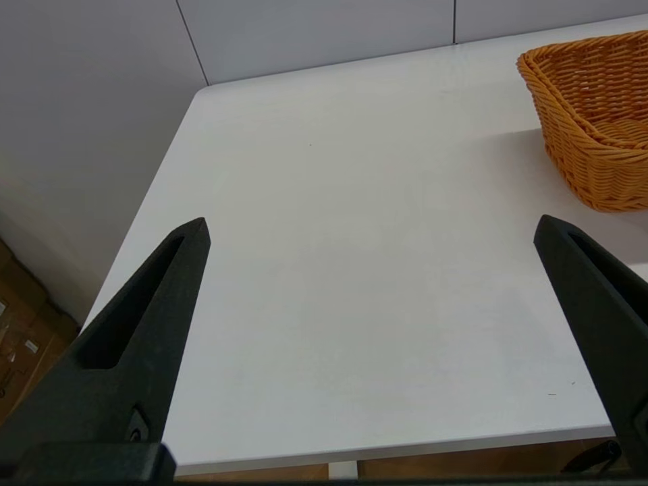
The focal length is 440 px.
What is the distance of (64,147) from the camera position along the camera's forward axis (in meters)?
0.754

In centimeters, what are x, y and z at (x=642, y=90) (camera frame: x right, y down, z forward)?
(32.8, -15.8, 42.9)

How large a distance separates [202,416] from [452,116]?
0.423m

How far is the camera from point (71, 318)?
1.120 m

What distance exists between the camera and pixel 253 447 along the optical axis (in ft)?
0.914

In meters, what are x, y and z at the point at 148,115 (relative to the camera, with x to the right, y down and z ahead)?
(-0.281, -0.206, 0.716)

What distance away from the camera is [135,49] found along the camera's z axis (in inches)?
25.41

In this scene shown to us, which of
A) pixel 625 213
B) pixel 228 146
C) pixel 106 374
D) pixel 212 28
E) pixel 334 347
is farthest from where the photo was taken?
pixel 212 28

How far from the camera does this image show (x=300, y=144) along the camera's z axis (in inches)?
20.79

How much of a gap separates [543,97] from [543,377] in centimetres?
23.7

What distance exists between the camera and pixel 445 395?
0.920ft

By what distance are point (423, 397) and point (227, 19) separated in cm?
57.7

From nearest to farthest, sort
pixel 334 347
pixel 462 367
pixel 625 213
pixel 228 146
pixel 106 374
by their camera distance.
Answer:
1. pixel 106 374
2. pixel 462 367
3. pixel 334 347
4. pixel 625 213
5. pixel 228 146

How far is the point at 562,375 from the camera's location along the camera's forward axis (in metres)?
0.275

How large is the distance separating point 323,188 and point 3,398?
886 mm

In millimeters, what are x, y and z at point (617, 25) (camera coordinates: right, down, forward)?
(430, -319, 613)

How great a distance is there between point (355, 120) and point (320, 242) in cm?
21.5

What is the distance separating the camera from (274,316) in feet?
1.148

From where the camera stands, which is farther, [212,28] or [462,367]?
[212,28]

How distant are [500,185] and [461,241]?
0.288 ft

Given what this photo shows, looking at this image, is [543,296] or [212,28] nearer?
[543,296]

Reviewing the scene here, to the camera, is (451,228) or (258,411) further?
(451,228)

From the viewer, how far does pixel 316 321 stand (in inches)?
13.41
